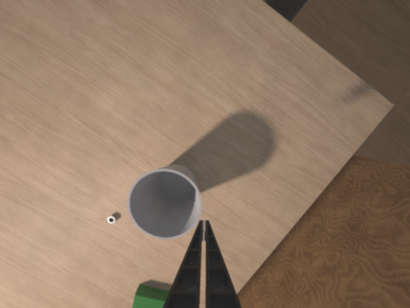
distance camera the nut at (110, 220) Around 11.9 inches.
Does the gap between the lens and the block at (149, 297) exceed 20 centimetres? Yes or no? Yes.
